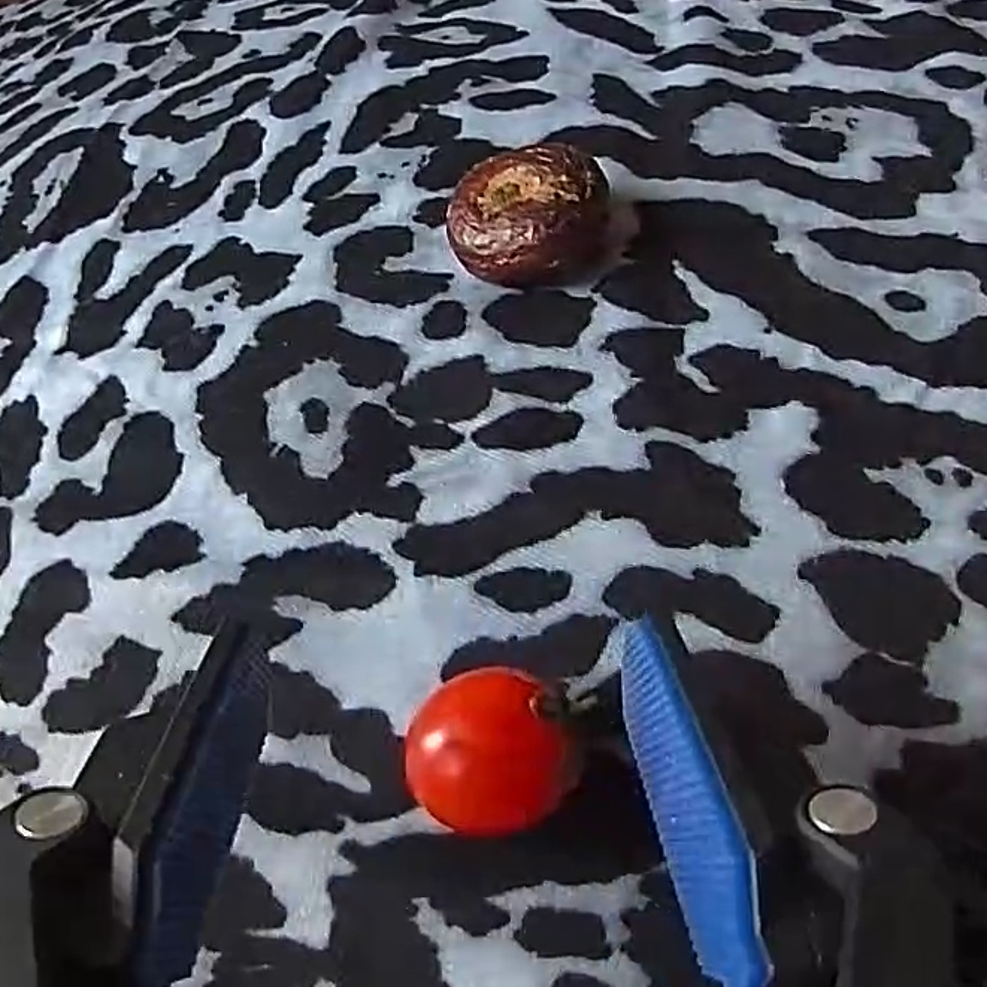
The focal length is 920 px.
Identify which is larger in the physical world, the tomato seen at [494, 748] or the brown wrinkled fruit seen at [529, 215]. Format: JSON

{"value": "brown wrinkled fruit"}

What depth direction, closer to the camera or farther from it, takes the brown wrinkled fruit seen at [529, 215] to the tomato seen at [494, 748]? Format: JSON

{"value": "closer"}

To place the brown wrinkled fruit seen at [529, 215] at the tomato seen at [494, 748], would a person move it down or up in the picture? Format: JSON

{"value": "down"}

